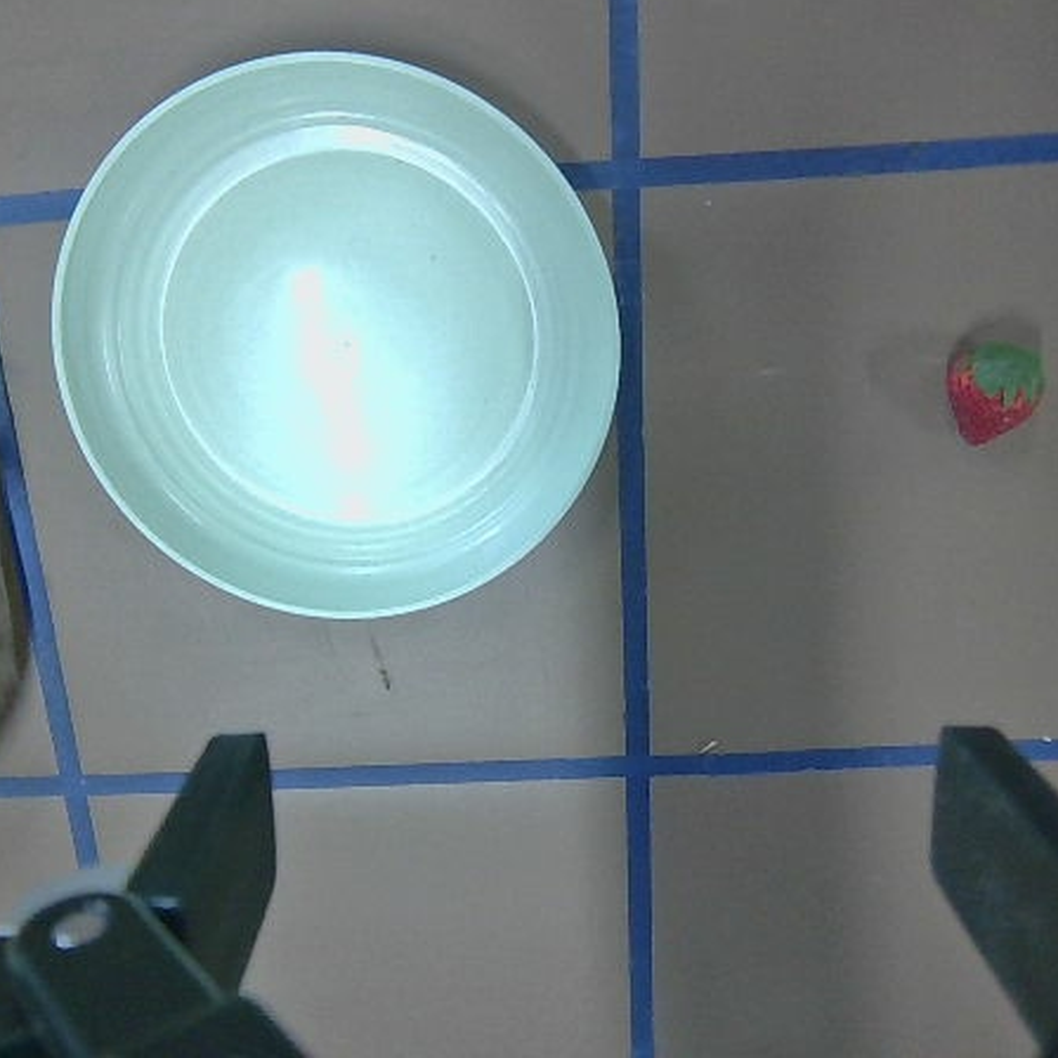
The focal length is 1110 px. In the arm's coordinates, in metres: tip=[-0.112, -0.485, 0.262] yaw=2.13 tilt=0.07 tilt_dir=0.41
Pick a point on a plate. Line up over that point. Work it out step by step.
Plate: at (338, 315)
Where the gripper would land: (576, 411)
Gap right in the picture ≈ -0.085 m
Gap up in the picture ≈ 0.034 m
Picture right, in the arm's axes = (cos(yaw), sin(yaw)) = (cos(2.13), sin(2.13)) = (-0.531, 0.848)
Picture up, in the arm's axes = (-sin(yaw), cos(yaw)) = (-0.848, -0.531)
Move = gap right · picture right + gap up · picture up = -0.085 · (-0.531, 0.848) + 0.034 · (-0.848, -0.531) = (0.016, -0.090) m
Target = tip + move = (-0.112, -0.485) + (0.016, -0.090) = (-0.096, -0.575) m
Length of the move = √(0.016² + (-0.090)²) = 0.091 m
Already lined up (within 0.02 m)? 0.091 ≥ 0.02, so no
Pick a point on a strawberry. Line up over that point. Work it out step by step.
Strawberry: at (993, 374)
Where the gripper would land: (576, 411)
Gap right in the picture ≈ 0.143 m
Gap up in the picture ≈ 0.013 m
Picture right, in the arm's axes = (cos(yaw), sin(yaw)) = (cos(2.13), sin(2.13)) = (-0.531, 0.848)
Picture up, in the arm's axes = (-sin(yaw), cos(yaw)) = (-0.848, -0.531)
Move = gap right · picture right + gap up · picture up = 0.143 · (-0.531, 0.848) + 0.013 · (-0.848, -0.531) = (-0.087, 0.114) m
Target = tip + move = (-0.112, -0.485) + (-0.087, 0.114) = (-0.199, -0.371) m
Length of the move = √((-0.087)² + 0.114²) = 0.143 m
Already lined up (within 0.02 m)? 0.143 ≥ 0.02, so no
